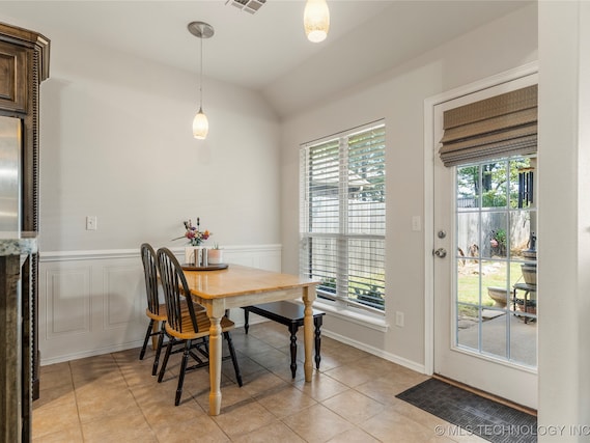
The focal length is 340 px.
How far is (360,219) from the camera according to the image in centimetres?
324

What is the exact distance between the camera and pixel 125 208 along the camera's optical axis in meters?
3.07

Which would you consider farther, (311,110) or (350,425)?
(311,110)

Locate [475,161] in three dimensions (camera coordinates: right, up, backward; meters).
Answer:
(1.21, 0.40, -2.30)

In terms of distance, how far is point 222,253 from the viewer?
11.4ft

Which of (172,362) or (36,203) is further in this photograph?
(172,362)

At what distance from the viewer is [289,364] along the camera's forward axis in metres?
2.73

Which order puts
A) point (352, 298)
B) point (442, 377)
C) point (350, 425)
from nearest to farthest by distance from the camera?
point (350, 425) < point (442, 377) < point (352, 298)

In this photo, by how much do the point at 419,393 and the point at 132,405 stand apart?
1.84 meters

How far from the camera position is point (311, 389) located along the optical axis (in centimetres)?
233

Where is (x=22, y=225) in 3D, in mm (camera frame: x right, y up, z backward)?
(-1682, -26, -2089)

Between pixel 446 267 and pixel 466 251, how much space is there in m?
0.18

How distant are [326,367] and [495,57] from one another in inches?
97.6

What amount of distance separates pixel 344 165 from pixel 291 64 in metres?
1.11

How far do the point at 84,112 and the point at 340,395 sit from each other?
3014mm

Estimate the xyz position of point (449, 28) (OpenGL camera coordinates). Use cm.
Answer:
(106, 132, -234)

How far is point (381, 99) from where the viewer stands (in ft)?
9.59

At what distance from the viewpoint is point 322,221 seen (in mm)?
3682

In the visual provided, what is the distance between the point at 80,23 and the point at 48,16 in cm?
21

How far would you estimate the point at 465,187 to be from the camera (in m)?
2.40

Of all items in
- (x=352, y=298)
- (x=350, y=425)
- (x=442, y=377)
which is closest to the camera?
(x=350, y=425)

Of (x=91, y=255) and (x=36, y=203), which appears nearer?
(x=36, y=203)

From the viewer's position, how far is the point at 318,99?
355 cm
